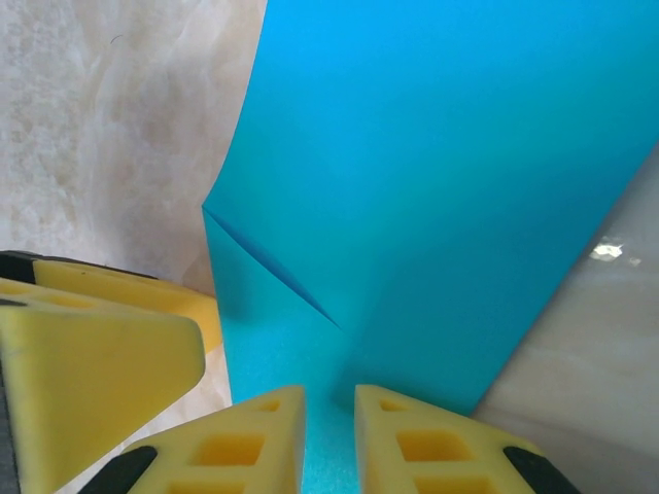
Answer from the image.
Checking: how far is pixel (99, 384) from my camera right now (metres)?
0.070

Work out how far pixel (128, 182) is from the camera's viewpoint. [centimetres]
18.1

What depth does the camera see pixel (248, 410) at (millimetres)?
76

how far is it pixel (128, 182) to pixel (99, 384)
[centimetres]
13.3

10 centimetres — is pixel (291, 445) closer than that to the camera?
Yep.

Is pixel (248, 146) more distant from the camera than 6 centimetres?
Yep.

